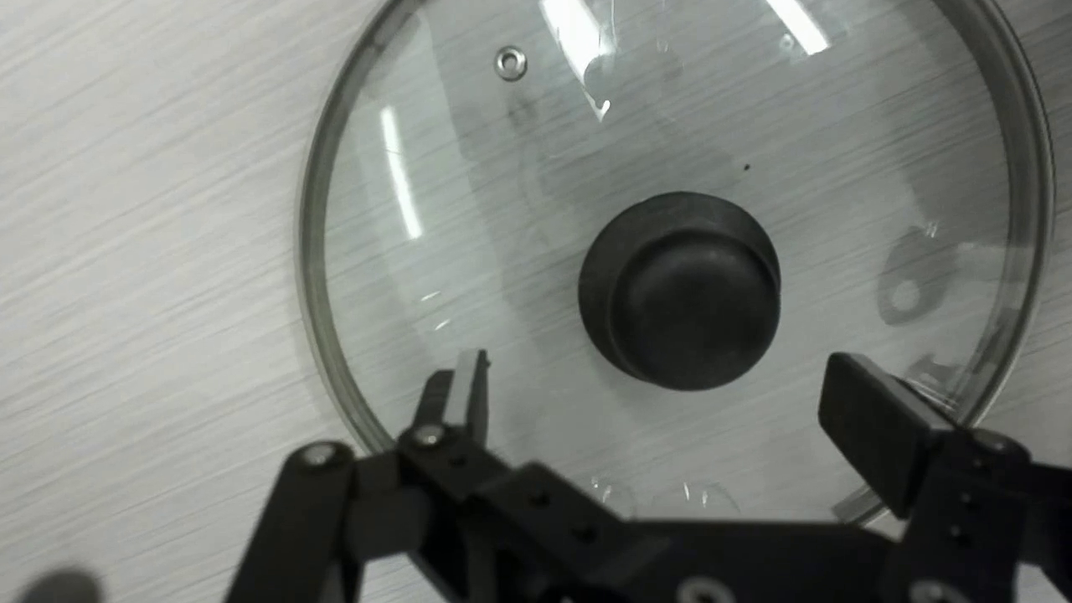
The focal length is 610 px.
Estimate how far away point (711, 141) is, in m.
0.21
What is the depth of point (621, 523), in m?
0.09
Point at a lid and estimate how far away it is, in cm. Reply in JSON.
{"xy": [675, 131], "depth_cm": 20.7}
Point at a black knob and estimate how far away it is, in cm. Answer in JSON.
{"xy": [679, 287], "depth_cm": 15.6}
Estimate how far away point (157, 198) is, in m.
0.22
